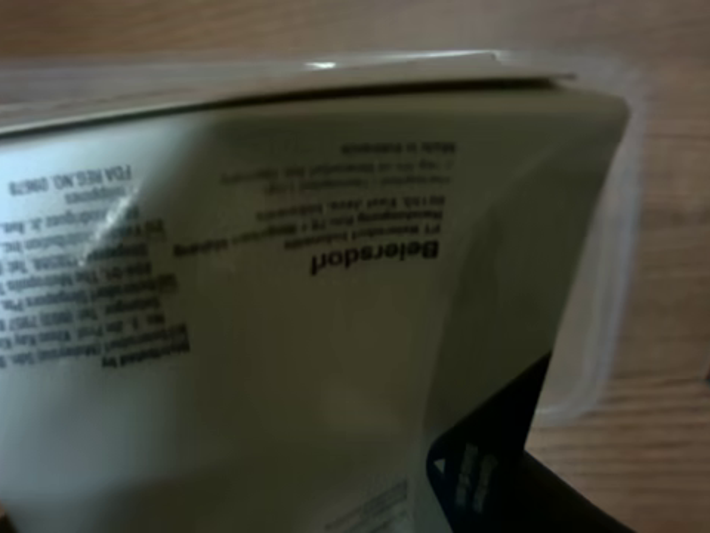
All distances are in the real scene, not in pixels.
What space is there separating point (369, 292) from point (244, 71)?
24.3 cm

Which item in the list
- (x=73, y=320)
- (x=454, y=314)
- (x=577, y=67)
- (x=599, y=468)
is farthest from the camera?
(x=599, y=468)

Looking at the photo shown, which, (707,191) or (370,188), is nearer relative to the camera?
(370,188)

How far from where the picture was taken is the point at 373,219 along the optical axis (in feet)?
0.201

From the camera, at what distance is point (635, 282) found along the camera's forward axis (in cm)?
27.3

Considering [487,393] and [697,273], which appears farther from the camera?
[697,273]

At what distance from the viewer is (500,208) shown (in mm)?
66

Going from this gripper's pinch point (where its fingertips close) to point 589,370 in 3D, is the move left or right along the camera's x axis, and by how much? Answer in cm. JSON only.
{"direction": "right", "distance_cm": 14.1}

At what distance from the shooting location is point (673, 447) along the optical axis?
0.288m

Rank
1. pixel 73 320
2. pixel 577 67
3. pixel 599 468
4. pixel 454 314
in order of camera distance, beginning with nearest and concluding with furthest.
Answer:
pixel 73 320 < pixel 454 314 < pixel 577 67 < pixel 599 468

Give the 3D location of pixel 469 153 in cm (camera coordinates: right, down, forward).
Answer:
(1.4, -1.4, 6.2)

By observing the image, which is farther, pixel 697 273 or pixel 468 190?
pixel 697 273

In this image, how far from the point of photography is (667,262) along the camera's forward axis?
270 mm

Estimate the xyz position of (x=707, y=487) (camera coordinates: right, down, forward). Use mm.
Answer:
(198, 125, 291)

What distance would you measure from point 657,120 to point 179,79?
258 mm

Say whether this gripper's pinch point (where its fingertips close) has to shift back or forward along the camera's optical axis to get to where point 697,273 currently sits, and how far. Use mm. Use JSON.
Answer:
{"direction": "forward", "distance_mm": 175}

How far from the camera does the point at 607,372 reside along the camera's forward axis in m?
0.284

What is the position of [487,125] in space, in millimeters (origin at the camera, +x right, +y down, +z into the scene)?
(16, -18, 62)

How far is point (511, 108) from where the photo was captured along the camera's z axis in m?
0.063

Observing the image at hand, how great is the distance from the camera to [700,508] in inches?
11.57

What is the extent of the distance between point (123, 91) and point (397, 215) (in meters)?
0.278

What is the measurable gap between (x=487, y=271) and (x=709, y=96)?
0.254 metres

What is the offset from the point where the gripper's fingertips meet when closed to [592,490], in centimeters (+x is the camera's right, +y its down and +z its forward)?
(15.0, 9.9, 20.5)

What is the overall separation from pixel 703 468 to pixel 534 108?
313mm

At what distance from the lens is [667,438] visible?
0.288 metres

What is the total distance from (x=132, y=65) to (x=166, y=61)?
0.022 metres

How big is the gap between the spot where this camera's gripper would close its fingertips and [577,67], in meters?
0.243
